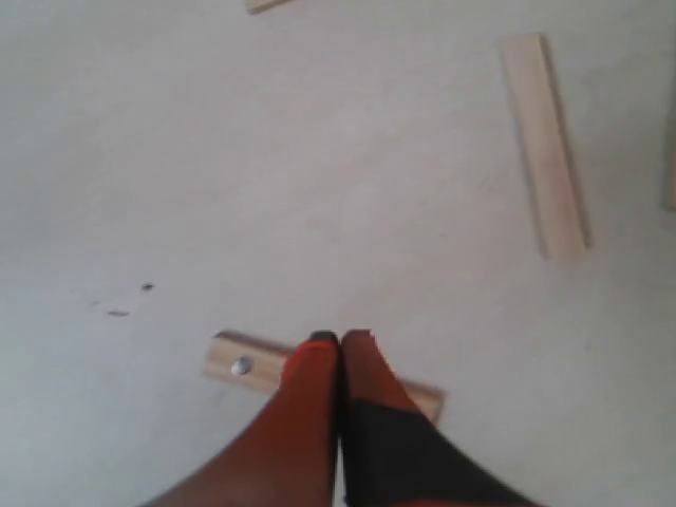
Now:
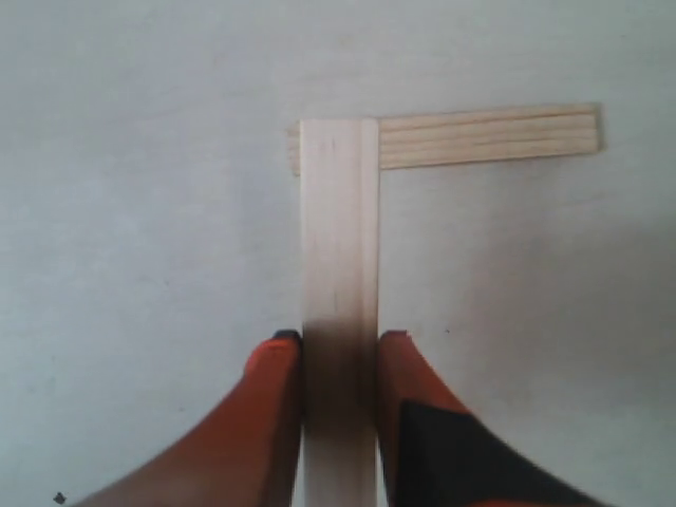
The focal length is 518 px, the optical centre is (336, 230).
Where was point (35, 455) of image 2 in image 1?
[127, 269]
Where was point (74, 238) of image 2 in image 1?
[105, 114]
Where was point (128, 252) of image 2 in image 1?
[145, 113]
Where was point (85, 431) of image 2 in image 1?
[156, 241]
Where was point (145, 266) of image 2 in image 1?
[159, 118]
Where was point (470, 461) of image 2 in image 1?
on the gripper
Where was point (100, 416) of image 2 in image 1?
[163, 228]
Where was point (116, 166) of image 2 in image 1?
[118, 57]
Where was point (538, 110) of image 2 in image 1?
out of view
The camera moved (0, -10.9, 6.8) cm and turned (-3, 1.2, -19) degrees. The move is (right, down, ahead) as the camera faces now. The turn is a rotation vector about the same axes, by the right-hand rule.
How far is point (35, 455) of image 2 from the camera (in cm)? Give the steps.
Same point in image 1: (127, 269)
Lens distortion: small
Without the rotation = (127, 269) rotated by (3, -1.2, 19) degrees = (117, 170)
Shift in y = 170 - 455 = -285 px
Pixels from centre = 170 - 230 = -60 px
Depth = (focal length × move down - pixels from centre × move ahead) / shift = (518 × (-10.9) - (-60) × 6.8) / (-285) = (-5646.2 - (-408)) / (-285) = -5238.2 / (-285) = 18.4 cm
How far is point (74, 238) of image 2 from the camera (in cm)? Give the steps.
Same point in image 1: (105, 114)
Lens distortion: small
Without the rotation = (105, 114) rotated by (3, -1.2, 19) degrees = (144, 12)
Shift in y = 12 - 238 = -226 px
Pixels from centre = 12 - 230 = -218 px
Depth = (focal length × move down - pixels from centre × move ahead) / shift = (518 × (-10.9) - (-218) × 6.8) / (-226) = (-5646.2 - (-1482.4)) / (-226) = -4163.8 / (-226) = 18.4 cm
